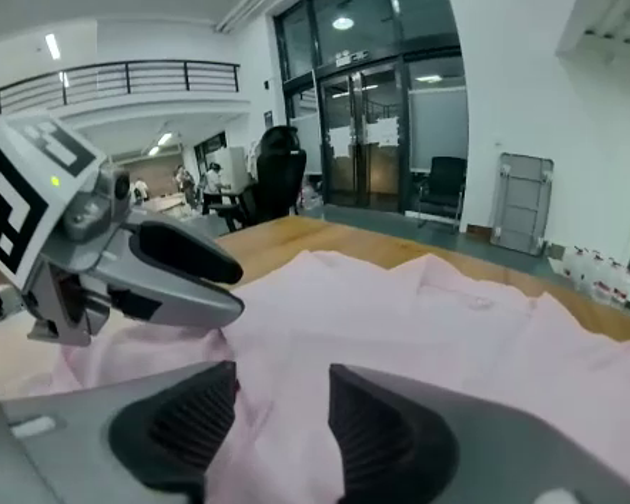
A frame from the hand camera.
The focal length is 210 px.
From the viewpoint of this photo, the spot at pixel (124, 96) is 2.5 meters away.
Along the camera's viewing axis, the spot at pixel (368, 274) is 0.3 meters out.
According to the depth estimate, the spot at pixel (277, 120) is 4.2 meters from the camera.
